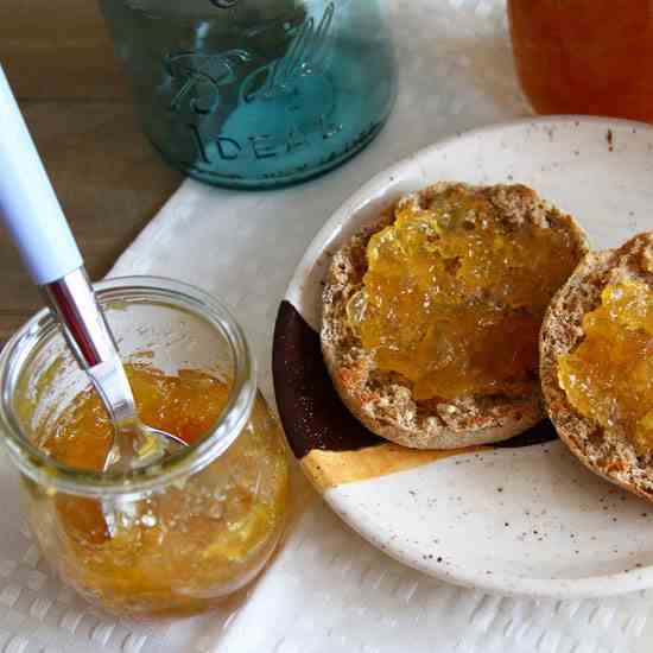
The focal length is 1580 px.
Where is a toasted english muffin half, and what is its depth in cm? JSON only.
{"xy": [394, 388], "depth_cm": 48.6}
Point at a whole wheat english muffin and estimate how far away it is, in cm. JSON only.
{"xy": [447, 314], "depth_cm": 49.5}
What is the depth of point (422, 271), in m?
0.50
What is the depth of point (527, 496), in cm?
47.4
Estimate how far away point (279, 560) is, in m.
0.48
